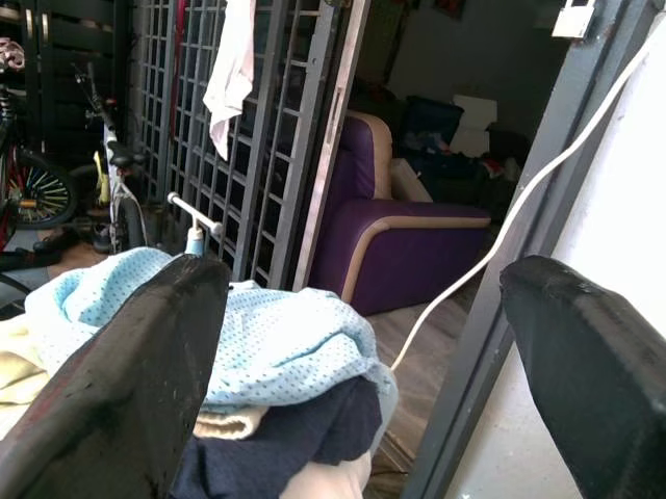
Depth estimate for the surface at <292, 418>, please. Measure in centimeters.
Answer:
31.5
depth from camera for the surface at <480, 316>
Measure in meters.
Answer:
0.790
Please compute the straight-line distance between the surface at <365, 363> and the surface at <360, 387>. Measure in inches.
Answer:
1.2
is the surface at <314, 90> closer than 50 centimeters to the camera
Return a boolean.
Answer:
false
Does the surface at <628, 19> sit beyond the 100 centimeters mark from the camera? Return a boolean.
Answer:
false
